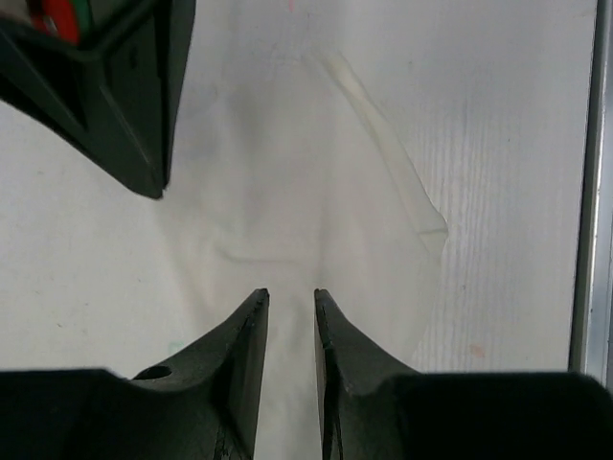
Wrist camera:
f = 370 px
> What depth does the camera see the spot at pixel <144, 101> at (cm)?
11.2
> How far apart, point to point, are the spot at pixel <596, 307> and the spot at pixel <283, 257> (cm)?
17.3
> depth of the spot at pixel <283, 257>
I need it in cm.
22.2
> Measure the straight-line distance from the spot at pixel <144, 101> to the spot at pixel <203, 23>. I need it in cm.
15.2
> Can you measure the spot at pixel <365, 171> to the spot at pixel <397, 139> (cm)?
2.6
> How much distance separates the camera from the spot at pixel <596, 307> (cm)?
19.9
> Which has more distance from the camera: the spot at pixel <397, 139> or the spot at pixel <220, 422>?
spot at pixel <397, 139>
